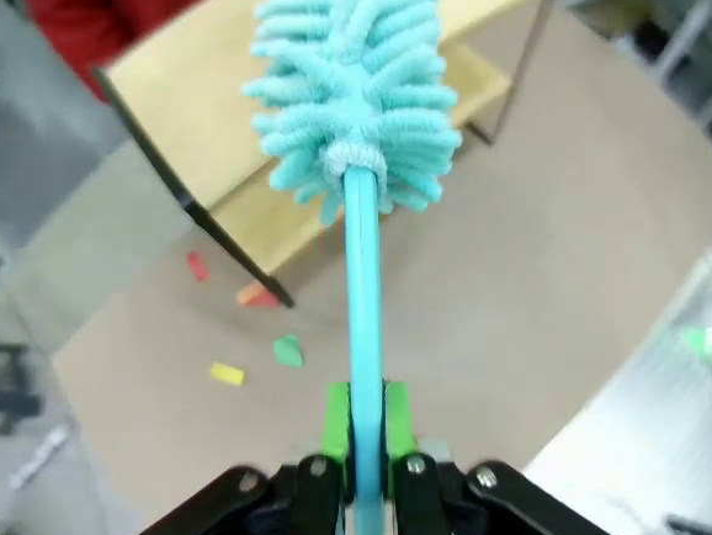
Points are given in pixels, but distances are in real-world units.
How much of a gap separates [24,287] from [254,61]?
1.972m

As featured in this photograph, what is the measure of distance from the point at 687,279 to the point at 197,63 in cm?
75.6

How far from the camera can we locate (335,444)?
111mm

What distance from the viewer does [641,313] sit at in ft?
1.933

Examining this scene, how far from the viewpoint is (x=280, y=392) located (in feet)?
1.947

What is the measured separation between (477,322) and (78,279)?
1.700m

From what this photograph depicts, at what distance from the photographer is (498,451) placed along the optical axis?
0.553m

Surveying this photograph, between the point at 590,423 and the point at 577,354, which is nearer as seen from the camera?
the point at 577,354

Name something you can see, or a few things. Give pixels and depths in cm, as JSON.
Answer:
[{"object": "microfibre duster", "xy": [355, 89], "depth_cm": 12.6}]

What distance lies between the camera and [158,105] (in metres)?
0.328

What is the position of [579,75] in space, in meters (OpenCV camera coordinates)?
(0.417, -0.361, 0.713)

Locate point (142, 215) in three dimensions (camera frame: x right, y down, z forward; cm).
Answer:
(-88.2, -22.1, 169.9)

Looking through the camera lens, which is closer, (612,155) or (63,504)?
(612,155)

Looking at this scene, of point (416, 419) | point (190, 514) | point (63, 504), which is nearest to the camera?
point (190, 514)

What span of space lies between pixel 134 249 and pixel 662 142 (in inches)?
69.57

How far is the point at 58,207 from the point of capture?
1.752 meters

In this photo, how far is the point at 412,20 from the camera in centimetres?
12.8

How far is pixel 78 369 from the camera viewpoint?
0.619m
